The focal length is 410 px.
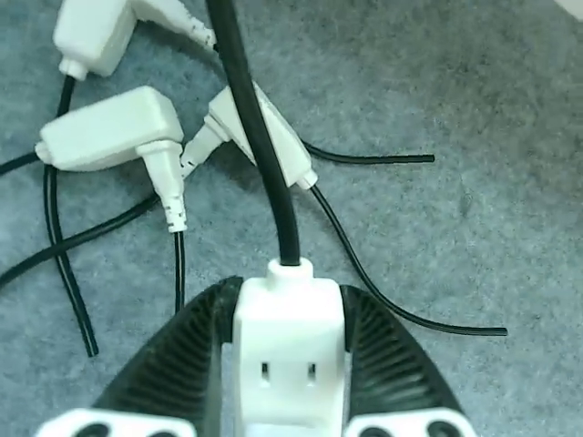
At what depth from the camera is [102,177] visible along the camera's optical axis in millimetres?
194

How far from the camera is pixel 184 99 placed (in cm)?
20.4

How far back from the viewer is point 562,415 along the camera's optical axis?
228 millimetres

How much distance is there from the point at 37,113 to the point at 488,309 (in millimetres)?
246

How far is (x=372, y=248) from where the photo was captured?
0.694 ft

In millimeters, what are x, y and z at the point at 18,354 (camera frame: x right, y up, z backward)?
(-129, -62, -186)

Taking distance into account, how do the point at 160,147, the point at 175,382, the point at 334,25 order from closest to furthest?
the point at 175,382 < the point at 160,147 < the point at 334,25

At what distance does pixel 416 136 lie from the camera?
0.217 metres

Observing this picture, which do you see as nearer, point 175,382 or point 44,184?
point 175,382

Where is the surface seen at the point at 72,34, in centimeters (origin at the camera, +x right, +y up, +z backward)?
(-9.6, 7.7, -17.1)

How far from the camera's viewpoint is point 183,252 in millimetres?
197

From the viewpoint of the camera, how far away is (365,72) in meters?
0.214

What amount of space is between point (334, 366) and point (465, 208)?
5.52 inches

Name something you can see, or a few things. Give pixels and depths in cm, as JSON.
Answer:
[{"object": "white outlet socket", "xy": [290, 350], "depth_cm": 11.1}]

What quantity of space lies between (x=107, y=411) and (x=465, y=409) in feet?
0.652

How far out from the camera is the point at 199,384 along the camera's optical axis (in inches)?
3.45

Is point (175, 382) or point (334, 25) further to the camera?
point (334, 25)

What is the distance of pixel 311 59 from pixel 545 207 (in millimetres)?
150
